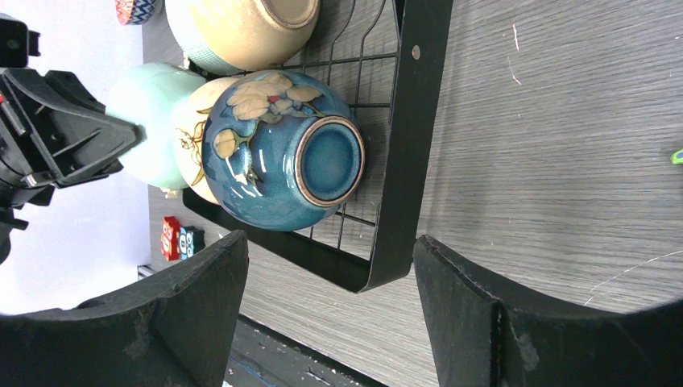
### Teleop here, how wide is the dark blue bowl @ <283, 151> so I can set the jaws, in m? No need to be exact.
0.11 meters

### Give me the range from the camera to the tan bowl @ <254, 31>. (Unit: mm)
264 millimeters

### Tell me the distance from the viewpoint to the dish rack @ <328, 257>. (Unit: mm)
291 millimeters

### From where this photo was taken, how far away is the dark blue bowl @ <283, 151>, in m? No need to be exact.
0.21 meters

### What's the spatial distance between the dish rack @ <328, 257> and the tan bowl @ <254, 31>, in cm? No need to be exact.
19 centimeters

